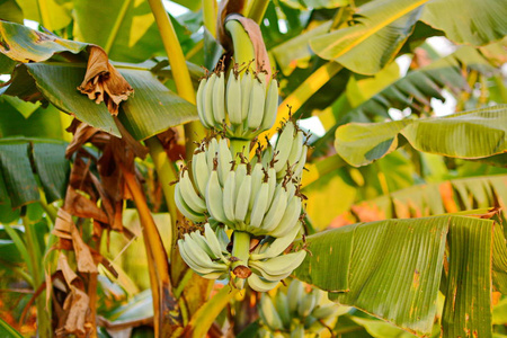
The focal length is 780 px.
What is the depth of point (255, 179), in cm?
168.5
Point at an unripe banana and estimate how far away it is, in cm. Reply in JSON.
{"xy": [234, 98], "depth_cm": 180.9}
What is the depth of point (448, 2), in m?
2.474
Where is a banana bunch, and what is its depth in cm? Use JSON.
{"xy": [237, 193], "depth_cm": 168.1}
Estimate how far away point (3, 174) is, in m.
2.382
